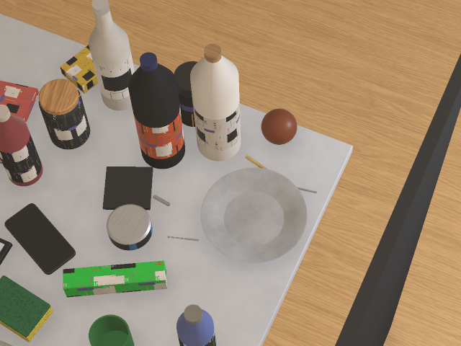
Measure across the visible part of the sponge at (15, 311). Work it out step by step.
Physical size ≈ 7.5 cm
Endpoints: (6, 326), (29, 291)
Size in pixels = √((29 − 6)² + (326 − 291)²) = 42 px
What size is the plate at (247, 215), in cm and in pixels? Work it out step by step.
Physical size ≈ 20.2 cm
Endpoints: (201, 219), (306, 211)
Size in pixels = √((306 − 201)² + (219 − 211)²) = 105 px
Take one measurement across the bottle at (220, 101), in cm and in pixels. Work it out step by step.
Physical size ≈ 8.5 cm
Endpoints: (193, 103), (239, 101)
Size in pixels = √((239 − 193)² + (103 − 101)²) = 46 px
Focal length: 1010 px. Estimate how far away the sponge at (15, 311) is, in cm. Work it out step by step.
Distance from the camera = focal length × physical size ÷ size in pixels = 1010 × 7.5 ÷ 42 = 180.4 cm
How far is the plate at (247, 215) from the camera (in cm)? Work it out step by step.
Distance from the camera = focal length × physical size ÷ size in pixels = 1010 × 20.2 ÷ 105 = 194.3 cm
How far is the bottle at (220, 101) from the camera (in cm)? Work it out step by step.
Distance from the camera = focal length × physical size ÷ size in pixels = 1010 × 8.5 ÷ 46 = 186.6 cm
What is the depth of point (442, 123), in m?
1.486
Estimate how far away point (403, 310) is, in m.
2.752
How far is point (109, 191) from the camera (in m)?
1.975
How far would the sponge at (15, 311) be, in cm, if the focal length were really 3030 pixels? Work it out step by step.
Distance from the camera = focal length × physical size ÷ size in pixels = 3030 × 7.5 ÷ 42 = 541.1 cm
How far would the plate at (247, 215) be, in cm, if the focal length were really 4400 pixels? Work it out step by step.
Distance from the camera = focal length × physical size ÷ size in pixels = 4400 × 20.2 ÷ 105 = 846.5 cm
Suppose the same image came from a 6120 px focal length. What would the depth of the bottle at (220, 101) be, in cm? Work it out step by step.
Distance from the camera = focal length × physical size ÷ size in pixels = 6120 × 8.5 ÷ 46 = 1130.9 cm
